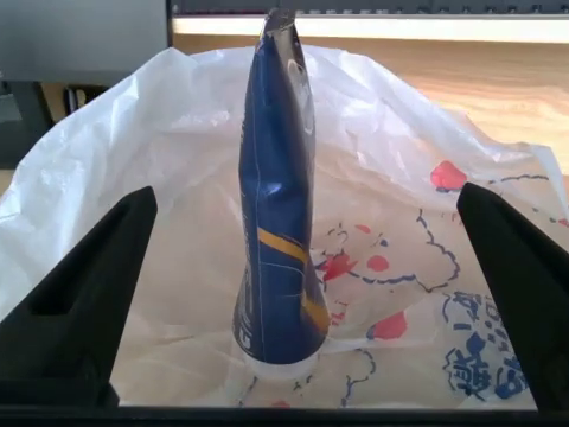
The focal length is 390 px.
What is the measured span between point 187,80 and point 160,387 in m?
0.171

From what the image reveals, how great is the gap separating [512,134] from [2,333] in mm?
534

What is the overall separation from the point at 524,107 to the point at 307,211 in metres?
0.425

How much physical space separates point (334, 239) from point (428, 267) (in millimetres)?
77

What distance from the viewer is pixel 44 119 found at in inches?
23.24

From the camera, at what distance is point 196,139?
0.217 meters

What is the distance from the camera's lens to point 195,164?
0.793 ft

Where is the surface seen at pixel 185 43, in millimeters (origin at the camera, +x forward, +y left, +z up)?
(569, 146, 251)

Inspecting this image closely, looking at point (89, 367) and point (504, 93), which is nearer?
point (89, 367)

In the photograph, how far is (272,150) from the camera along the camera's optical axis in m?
0.133

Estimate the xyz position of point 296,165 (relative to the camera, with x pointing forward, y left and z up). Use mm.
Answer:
(139, -4, 17)

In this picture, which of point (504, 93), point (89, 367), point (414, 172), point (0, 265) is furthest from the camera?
point (504, 93)

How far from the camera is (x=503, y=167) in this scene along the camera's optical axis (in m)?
0.241

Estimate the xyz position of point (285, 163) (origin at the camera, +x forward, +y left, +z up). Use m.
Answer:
(0.136, 0.000, 0.018)

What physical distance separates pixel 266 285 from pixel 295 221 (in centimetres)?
3.4

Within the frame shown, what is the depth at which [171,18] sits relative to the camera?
1.579ft

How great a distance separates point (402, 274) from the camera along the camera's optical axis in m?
0.293

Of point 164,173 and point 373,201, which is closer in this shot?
point 164,173

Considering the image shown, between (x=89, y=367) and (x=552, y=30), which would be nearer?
(x=89, y=367)

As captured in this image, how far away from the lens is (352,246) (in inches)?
12.55

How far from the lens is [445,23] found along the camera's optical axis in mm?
370

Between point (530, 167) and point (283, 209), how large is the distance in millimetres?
169

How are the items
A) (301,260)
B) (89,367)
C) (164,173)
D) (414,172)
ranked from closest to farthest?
(89,367), (301,260), (164,173), (414,172)
